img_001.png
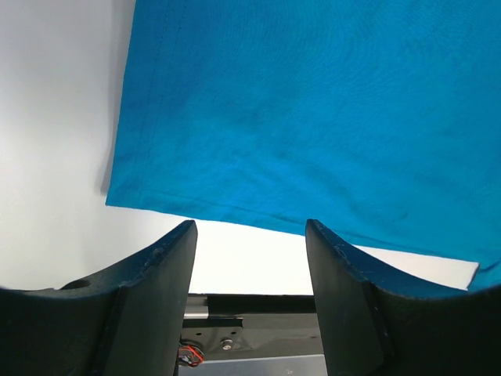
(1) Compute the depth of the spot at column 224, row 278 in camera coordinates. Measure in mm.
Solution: 293 mm
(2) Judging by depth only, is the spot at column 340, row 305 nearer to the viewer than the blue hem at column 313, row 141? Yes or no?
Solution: Yes
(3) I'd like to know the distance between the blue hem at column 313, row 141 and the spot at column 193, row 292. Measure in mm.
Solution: 195 mm
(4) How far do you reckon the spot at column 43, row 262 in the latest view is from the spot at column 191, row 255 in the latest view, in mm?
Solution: 168 mm
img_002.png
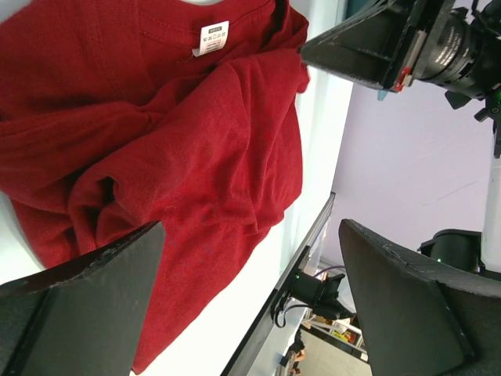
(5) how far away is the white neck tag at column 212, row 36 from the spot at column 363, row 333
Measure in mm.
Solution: 185 mm
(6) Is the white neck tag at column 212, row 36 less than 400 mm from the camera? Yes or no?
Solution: Yes
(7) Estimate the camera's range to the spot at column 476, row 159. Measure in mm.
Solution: 669 mm
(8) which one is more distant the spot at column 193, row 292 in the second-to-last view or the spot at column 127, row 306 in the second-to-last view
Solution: The spot at column 193, row 292 in the second-to-last view
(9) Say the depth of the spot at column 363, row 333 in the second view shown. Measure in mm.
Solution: 118 mm
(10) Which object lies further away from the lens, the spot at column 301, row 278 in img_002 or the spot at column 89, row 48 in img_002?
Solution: The spot at column 301, row 278 in img_002
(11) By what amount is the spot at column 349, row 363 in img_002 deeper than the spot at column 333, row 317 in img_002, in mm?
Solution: 3382 mm
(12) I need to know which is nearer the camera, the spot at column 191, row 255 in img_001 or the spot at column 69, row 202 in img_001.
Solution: The spot at column 191, row 255 in img_001
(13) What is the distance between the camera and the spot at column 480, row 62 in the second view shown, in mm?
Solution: 289 mm
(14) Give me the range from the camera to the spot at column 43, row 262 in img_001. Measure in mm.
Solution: 233 mm
